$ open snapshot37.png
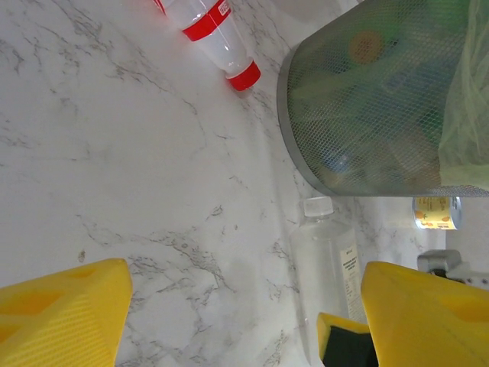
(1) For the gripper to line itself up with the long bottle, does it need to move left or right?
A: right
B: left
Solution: A
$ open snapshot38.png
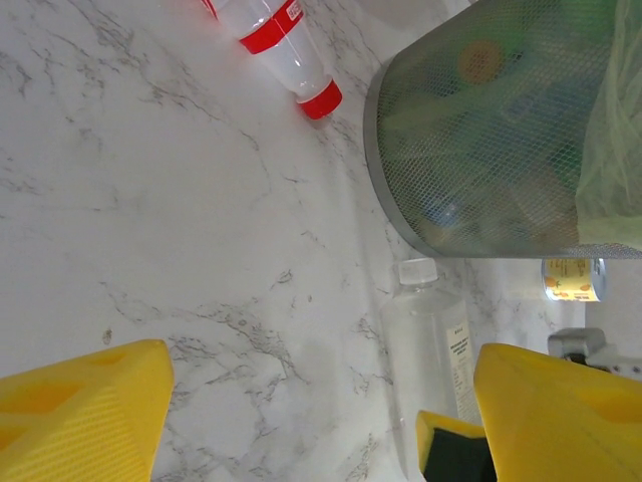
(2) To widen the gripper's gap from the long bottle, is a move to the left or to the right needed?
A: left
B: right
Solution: A
